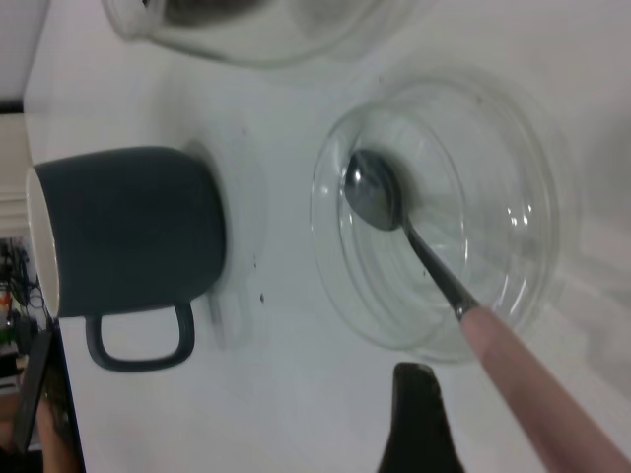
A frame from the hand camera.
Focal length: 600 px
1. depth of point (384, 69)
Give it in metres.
0.205
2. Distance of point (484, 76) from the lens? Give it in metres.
0.171
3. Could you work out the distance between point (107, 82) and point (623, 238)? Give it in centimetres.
43.3
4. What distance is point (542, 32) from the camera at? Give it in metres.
0.154
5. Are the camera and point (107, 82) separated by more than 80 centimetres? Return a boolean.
false
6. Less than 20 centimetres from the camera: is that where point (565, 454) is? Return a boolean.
true
